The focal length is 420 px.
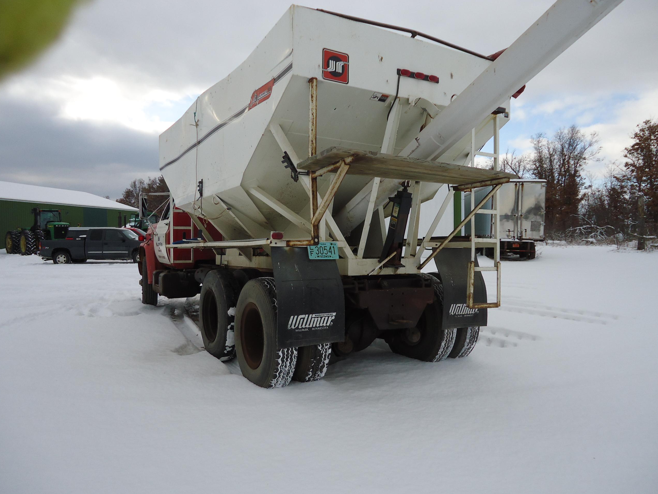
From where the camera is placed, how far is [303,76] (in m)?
3.56

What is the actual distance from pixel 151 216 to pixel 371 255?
548cm

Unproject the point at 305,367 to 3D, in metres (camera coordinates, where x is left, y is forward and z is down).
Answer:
(0.21, 3.82, 1.08)

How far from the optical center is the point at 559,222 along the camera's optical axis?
32.0 m

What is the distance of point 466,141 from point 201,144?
334 centimetres

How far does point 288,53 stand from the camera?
356cm

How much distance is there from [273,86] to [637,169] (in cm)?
2131

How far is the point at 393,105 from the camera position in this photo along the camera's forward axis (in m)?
4.11

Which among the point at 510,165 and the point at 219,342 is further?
the point at 510,165

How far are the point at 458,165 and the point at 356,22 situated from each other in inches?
63.7

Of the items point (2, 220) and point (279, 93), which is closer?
point (279, 93)

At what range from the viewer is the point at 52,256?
17.7 metres

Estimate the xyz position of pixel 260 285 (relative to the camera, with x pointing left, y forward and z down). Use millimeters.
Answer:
(626, 3855, 348)

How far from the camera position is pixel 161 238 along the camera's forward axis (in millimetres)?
7415

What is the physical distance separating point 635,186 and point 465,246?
19.8 m

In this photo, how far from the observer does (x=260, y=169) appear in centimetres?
438

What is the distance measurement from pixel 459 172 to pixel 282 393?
2.45 m

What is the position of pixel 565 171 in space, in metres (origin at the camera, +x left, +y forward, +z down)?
(-19.32, 34.73, -6.19)

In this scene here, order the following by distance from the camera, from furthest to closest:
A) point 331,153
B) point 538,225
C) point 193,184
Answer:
point 538,225 > point 193,184 > point 331,153

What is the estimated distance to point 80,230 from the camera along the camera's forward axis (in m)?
18.2

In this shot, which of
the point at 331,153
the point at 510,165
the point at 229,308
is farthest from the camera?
the point at 510,165

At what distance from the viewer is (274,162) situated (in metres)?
4.34

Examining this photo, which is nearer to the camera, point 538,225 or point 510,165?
point 538,225
